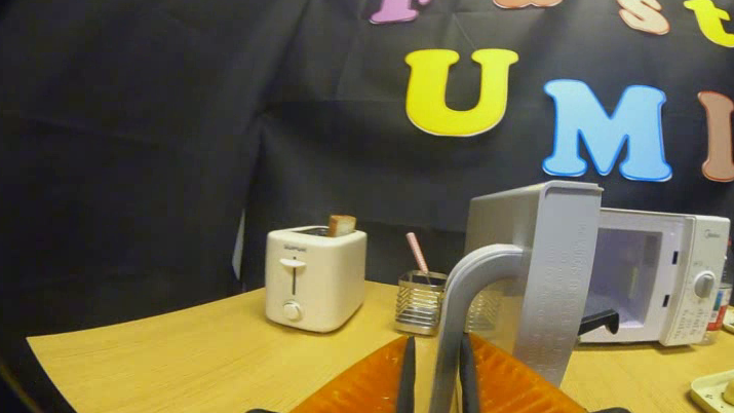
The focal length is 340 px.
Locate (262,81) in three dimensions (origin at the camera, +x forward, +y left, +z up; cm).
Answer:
(97.1, 35.1, 44.4)

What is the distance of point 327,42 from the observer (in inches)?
39.39

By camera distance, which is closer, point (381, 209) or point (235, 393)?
point (235, 393)

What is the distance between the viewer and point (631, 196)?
0.64 metres

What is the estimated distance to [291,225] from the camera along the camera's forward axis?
3.198 feet

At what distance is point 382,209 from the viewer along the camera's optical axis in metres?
0.90

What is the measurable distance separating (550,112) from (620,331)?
63.2 centimetres

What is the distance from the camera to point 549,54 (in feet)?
2.46

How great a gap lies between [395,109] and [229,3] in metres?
0.66

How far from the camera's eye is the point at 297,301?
0.47m

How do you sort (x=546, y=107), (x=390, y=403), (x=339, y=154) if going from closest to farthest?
(x=390, y=403) < (x=546, y=107) < (x=339, y=154)

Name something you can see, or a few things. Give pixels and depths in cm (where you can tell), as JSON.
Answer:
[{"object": "small dish", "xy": [712, 400]}, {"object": "microwave", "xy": [664, 274], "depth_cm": 33.7}, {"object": "wire cup", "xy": [420, 302]}, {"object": "bench", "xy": [204, 367], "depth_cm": 33.3}, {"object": "door", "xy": [548, 274], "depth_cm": 12.0}, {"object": "toaster", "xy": [315, 277], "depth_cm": 47.0}]

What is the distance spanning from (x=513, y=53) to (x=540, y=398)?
977 millimetres

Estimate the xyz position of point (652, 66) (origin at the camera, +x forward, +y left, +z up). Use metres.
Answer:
(0.616, -0.781, 0.475)

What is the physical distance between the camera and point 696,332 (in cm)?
28.0

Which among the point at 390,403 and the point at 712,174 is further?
the point at 712,174

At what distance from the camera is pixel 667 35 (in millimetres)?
589

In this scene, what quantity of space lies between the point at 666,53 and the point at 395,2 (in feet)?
3.00
